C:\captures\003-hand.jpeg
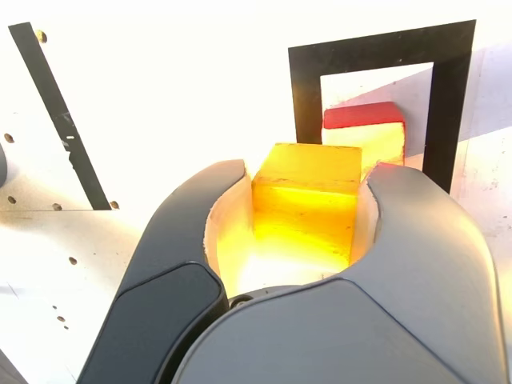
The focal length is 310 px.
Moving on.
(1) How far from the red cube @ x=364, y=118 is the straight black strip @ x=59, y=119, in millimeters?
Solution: 227 mm
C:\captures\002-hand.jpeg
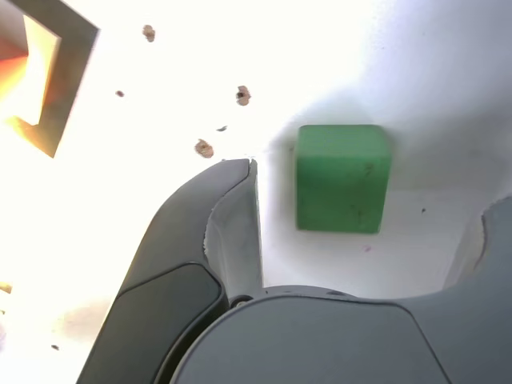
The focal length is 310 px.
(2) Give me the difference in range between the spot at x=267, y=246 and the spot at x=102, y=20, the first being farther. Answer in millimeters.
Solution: 57 mm
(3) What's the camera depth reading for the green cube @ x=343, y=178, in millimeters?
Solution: 133 mm
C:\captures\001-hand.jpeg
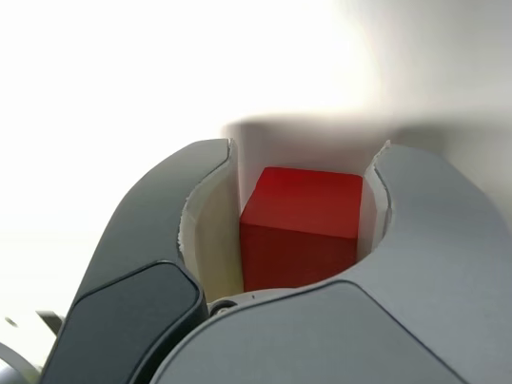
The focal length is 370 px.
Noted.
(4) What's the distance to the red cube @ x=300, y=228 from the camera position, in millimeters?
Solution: 119 mm
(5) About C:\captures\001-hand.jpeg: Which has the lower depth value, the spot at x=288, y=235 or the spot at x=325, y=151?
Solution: the spot at x=288, y=235
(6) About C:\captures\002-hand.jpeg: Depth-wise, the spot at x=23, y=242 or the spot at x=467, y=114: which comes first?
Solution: the spot at x=467, y=114
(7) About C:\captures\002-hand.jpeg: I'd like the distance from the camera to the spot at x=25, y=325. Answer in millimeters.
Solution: 330 mm
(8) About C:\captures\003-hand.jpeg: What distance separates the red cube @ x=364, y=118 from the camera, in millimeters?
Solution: 165 mm
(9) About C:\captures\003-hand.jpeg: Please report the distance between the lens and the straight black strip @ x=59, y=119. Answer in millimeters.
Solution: 244 mm
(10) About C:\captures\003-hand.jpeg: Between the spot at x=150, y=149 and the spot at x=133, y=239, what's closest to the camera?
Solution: the spot at x=150, y=149
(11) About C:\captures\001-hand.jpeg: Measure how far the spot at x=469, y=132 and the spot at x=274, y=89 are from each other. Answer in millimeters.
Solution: 71 mm
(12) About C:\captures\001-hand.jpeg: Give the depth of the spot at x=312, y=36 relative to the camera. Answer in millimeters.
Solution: 128 mm
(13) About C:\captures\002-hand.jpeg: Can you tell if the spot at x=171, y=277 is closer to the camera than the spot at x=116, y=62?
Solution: yes
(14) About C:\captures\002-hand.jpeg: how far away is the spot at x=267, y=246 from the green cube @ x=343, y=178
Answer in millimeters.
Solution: 95 mm
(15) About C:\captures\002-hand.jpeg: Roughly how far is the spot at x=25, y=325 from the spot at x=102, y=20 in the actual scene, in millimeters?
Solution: 333 mm
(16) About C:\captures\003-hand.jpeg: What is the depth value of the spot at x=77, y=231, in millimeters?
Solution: 303 mm
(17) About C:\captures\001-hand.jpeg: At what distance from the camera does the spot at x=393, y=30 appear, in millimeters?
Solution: 121 mm
